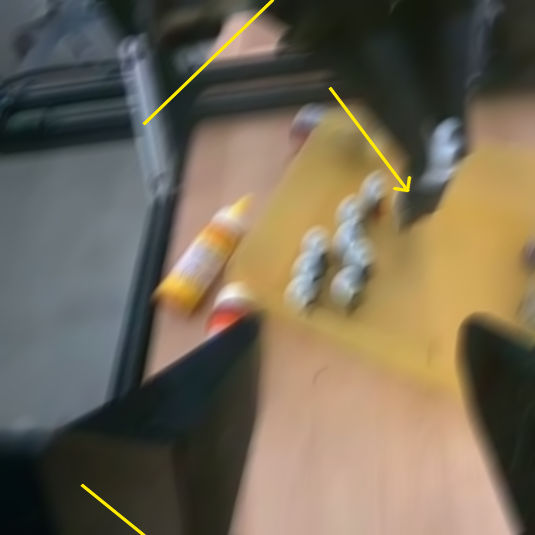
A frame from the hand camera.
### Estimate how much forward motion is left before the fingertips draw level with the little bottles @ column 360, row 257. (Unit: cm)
25.3 centimetres

